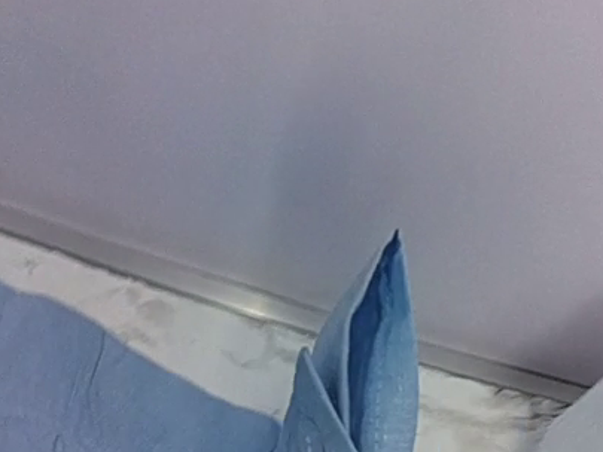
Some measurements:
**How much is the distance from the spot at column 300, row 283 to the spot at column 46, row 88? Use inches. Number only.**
8.9

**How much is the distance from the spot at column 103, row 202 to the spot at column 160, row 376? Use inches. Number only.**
5.3

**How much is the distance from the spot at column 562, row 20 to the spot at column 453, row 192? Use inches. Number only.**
4.7

